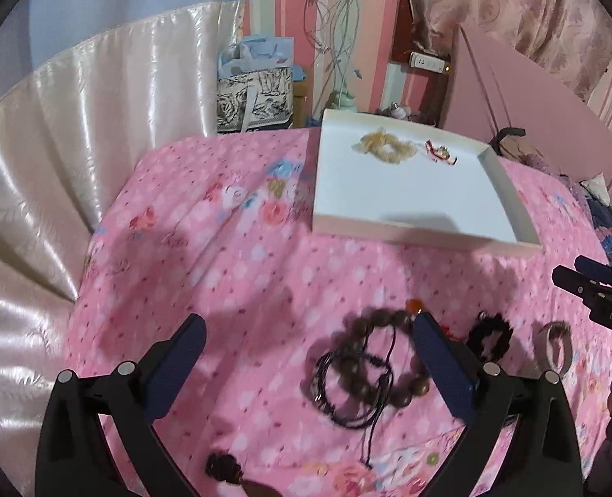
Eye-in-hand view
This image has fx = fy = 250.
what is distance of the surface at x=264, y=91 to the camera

51.9 centimetres.

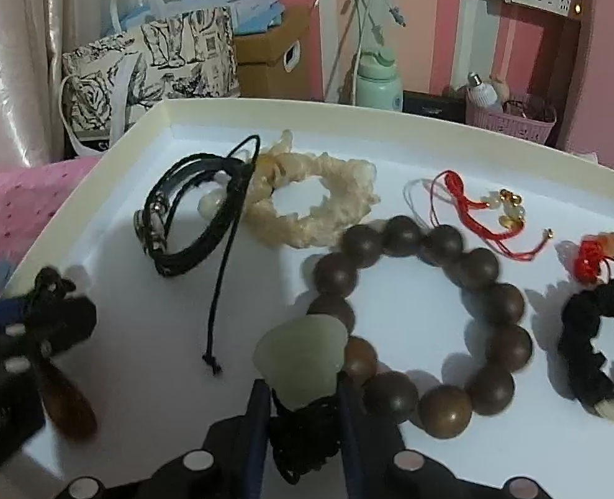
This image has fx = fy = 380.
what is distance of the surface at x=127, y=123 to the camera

43.4 centimetres.

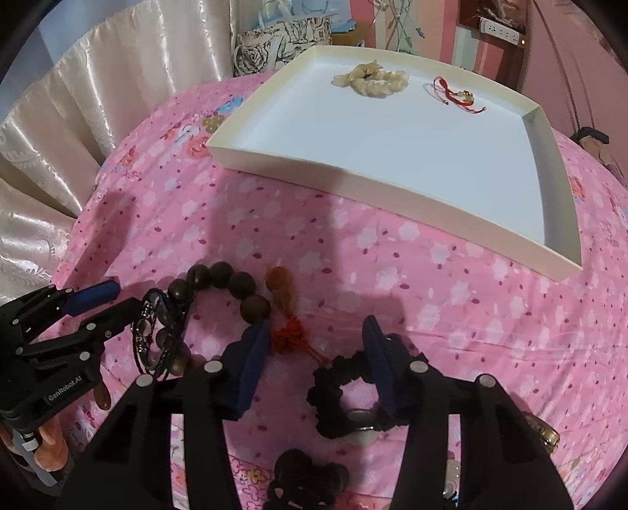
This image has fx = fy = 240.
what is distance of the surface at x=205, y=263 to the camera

17.5 centimetres.

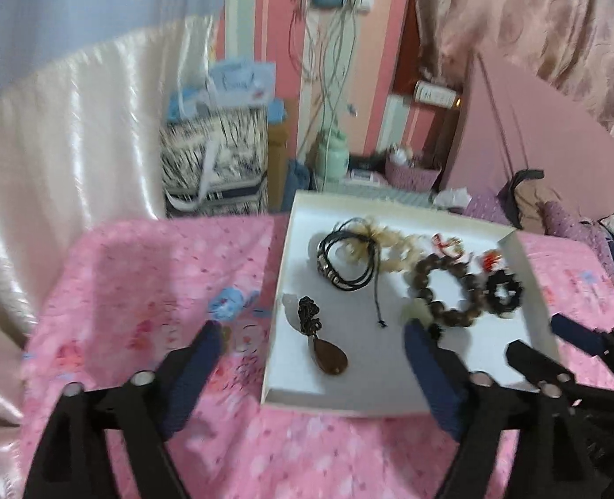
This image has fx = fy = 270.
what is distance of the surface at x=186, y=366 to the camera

8.1 centimetres.

